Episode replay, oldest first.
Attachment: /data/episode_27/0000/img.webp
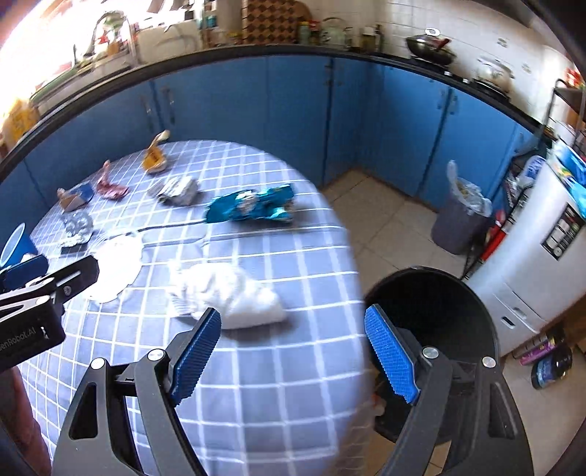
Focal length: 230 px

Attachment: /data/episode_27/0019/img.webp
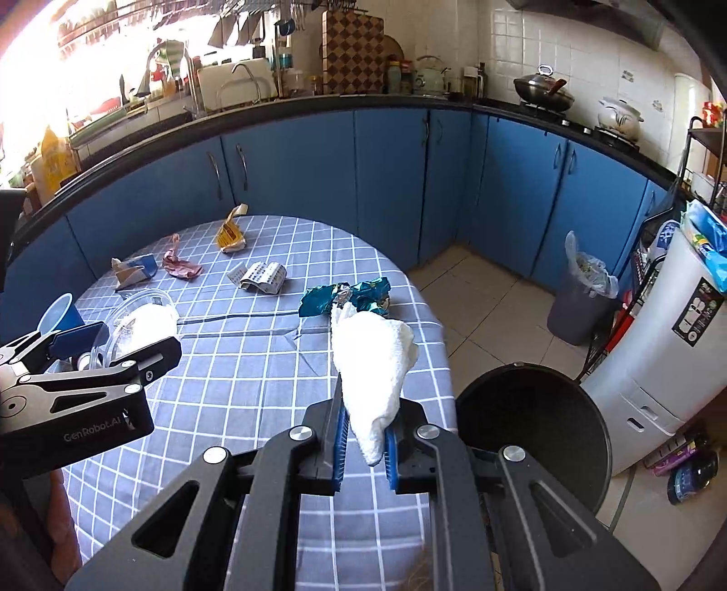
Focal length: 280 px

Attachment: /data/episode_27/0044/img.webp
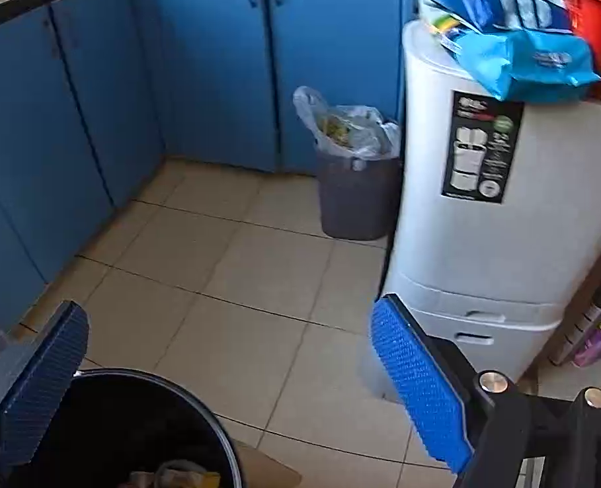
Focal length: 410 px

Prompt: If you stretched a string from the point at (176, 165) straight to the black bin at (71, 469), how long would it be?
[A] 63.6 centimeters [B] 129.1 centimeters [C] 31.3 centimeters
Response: B

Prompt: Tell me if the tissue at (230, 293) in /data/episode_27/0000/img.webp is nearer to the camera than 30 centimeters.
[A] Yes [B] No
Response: A

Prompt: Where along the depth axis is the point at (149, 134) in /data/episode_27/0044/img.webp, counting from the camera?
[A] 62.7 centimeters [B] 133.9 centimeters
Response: B

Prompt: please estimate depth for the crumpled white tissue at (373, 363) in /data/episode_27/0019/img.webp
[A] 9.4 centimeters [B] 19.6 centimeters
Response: A

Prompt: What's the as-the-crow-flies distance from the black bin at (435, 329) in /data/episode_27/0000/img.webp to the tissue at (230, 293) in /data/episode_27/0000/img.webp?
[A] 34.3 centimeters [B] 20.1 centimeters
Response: A

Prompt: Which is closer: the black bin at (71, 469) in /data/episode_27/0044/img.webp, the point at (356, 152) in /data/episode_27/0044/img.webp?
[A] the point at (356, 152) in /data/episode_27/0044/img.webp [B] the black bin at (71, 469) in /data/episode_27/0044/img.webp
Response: B

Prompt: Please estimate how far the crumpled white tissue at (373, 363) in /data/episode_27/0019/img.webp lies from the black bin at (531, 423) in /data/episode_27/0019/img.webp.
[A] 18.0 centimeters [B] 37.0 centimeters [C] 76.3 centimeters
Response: B

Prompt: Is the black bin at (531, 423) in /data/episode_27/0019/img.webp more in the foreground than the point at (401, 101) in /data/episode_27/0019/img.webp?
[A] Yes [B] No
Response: A

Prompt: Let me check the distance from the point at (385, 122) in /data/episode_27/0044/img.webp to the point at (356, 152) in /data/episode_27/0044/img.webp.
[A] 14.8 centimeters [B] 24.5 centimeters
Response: B

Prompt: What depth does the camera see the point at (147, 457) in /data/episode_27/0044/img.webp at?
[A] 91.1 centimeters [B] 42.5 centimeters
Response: B

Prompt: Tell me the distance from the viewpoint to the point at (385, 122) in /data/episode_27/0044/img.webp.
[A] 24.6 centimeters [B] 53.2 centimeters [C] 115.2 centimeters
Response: C

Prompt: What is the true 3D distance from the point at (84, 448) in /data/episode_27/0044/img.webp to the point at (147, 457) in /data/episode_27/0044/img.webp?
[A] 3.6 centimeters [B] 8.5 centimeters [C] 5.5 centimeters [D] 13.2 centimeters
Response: B

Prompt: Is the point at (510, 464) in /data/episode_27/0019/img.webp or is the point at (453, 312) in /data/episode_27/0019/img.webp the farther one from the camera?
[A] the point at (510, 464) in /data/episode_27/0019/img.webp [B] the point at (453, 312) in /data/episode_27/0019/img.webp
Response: B

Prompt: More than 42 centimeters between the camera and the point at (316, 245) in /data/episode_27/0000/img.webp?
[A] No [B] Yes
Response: A

